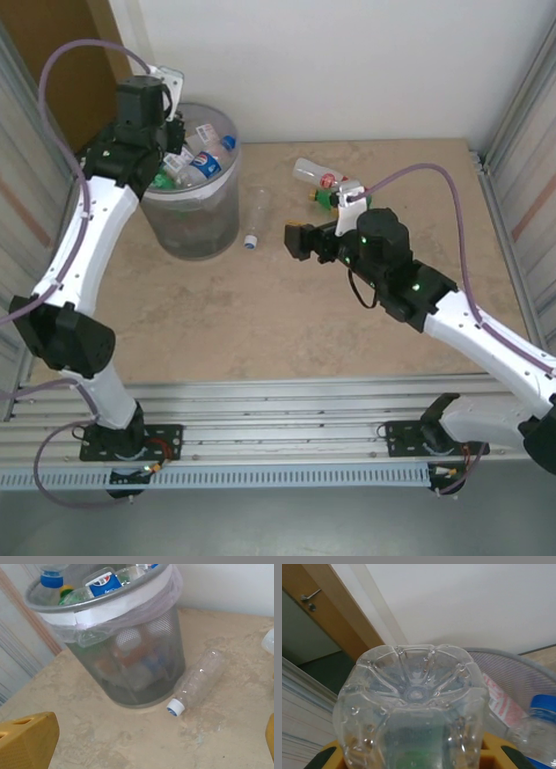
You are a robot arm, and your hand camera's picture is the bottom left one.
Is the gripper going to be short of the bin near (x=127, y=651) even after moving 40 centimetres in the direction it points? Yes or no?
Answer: no
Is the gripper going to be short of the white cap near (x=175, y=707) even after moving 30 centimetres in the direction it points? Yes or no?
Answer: no
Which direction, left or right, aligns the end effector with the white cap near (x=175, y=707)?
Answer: The answer is right.
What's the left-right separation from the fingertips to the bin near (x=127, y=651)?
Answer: About 58 millimetres left, I think.
